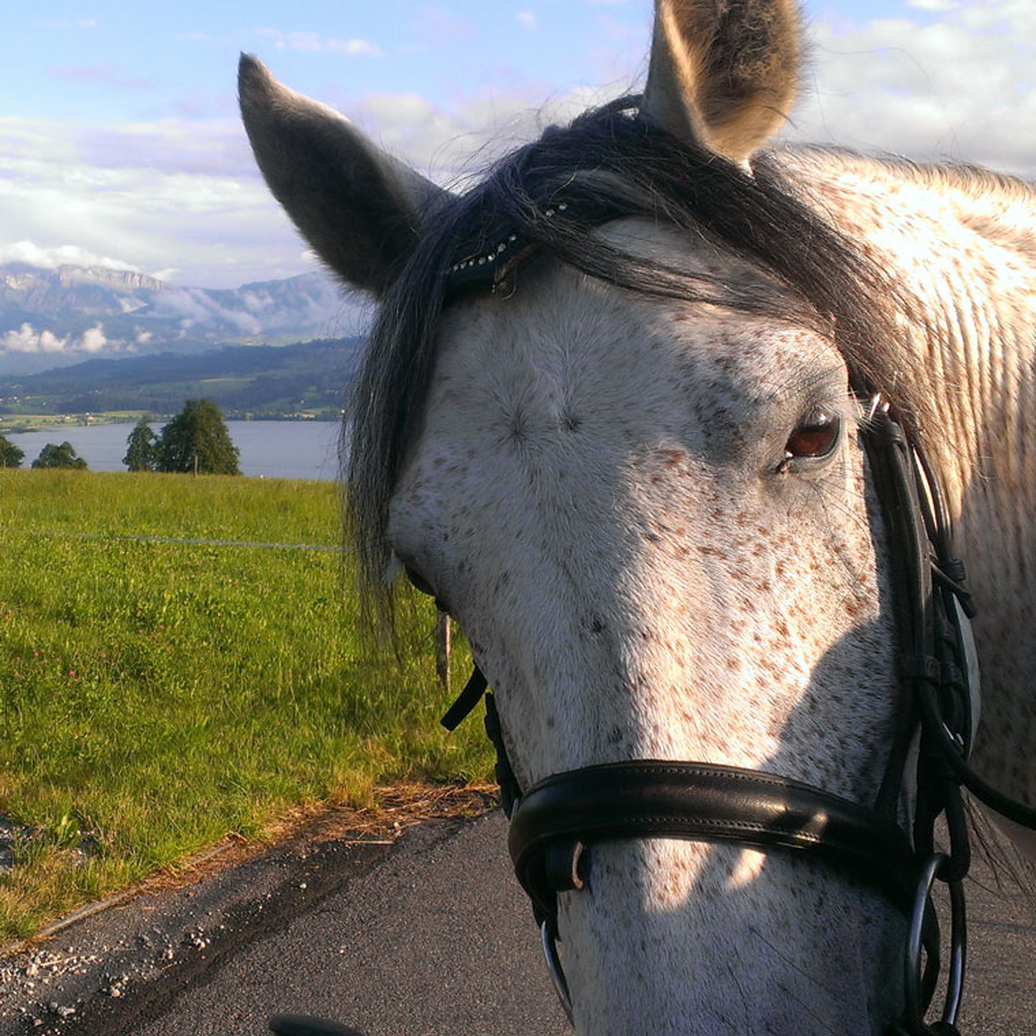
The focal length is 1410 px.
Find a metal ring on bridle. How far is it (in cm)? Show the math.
Location: (918, 949)
Edges: (928, 1032), (941, 852)
Size in pixels = sqrt((941 - 928)^2 + (1032 - 852)^2) = 180 px
Real size ≈ 7.5 cm
Depth = focal length * real size / size in pixels = 1410 * 7.5 / 180 = 58.8 cm
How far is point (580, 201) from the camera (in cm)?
71.0
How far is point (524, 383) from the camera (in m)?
0.658
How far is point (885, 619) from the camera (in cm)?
62.9
